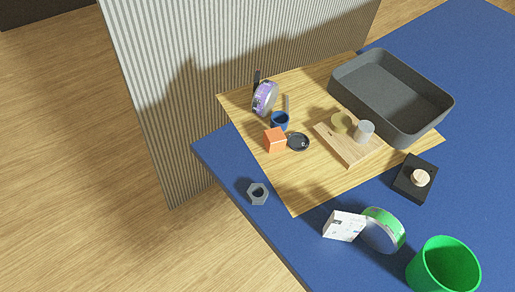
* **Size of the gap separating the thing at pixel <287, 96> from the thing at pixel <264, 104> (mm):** 28
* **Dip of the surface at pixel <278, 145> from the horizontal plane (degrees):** 89
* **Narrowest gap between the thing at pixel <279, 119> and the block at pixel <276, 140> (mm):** 11
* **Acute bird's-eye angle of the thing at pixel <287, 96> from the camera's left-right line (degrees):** 87
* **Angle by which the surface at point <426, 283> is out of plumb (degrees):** 8
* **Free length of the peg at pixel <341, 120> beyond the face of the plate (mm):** 18
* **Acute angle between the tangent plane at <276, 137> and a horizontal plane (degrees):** 0
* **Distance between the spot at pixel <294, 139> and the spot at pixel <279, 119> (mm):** 66
